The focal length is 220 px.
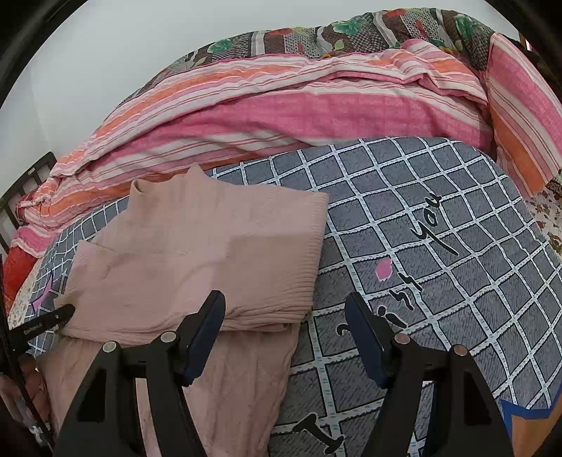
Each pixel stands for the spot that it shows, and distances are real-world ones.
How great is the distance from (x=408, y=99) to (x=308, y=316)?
12.33 inches

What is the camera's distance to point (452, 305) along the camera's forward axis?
121 millimetres

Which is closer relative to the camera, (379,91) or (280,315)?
(280,315)

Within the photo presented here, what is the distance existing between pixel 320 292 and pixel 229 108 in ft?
0.908

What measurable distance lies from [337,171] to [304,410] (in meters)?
0.247

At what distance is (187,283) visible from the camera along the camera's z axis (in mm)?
175

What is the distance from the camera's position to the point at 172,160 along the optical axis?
1.034 ft

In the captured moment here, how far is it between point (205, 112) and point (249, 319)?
0.296 meters

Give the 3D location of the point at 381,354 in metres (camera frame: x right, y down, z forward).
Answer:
(0.035, 0.042, 0.066)

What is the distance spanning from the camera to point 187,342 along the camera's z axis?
0.236 ft

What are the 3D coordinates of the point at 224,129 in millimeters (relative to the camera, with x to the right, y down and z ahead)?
(-90, -163, 284)

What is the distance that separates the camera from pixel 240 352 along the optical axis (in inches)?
5.08

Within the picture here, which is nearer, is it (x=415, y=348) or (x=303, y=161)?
(x=415, y=348)

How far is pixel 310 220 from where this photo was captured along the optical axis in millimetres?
192

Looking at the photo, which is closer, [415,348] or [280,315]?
[415,348]

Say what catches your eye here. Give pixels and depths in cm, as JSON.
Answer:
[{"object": "blanket", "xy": [439, 273], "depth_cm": 14.8}]

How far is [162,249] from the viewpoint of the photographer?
225mm

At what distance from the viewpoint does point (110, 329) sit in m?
0.143
